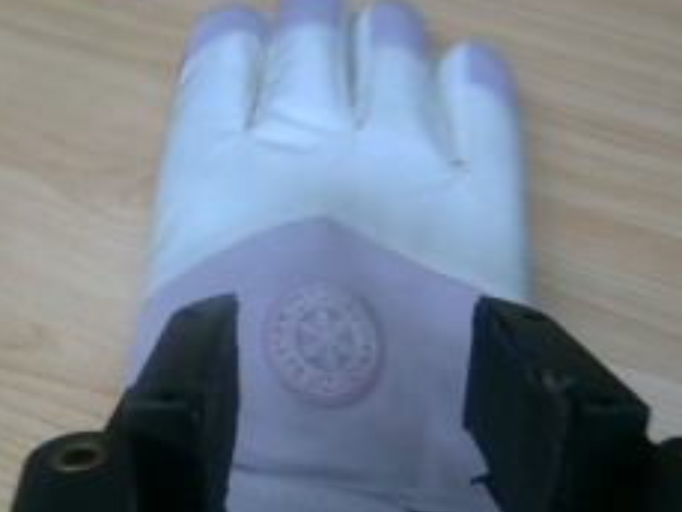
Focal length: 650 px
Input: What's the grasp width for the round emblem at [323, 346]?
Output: around 2.7 cm
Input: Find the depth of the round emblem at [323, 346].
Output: around 15.0 cm
